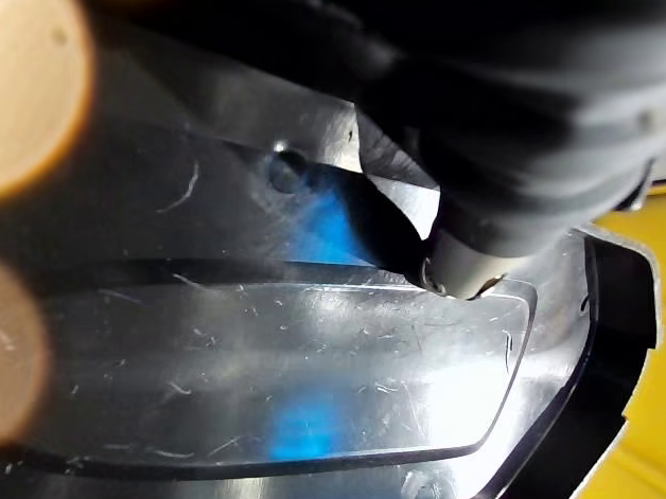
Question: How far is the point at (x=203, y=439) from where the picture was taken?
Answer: Its depth is about 113 mm.

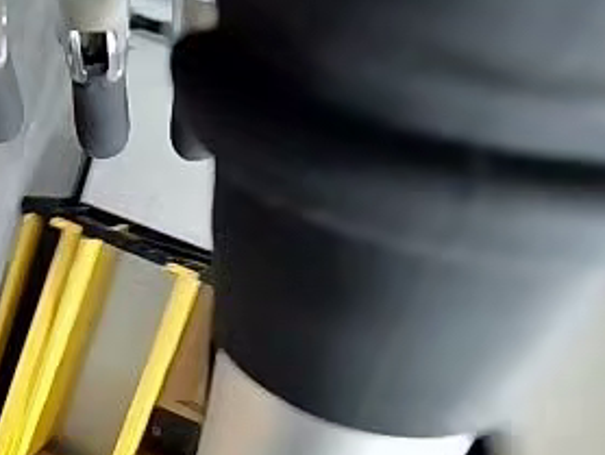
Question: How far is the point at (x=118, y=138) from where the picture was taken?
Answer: Its depth is about 201 mm.

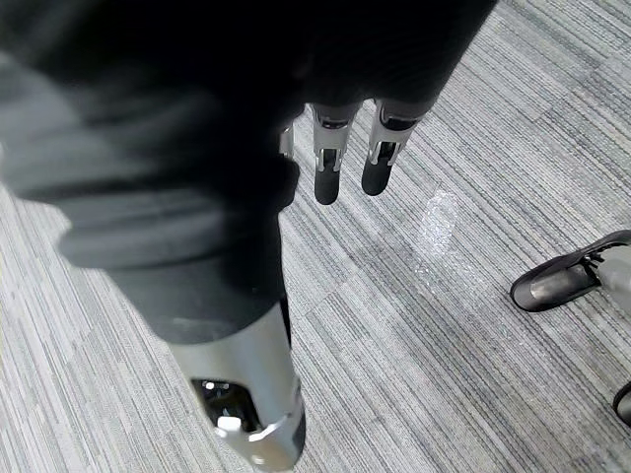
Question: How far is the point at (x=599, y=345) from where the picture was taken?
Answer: Its depth is about 457 mm.

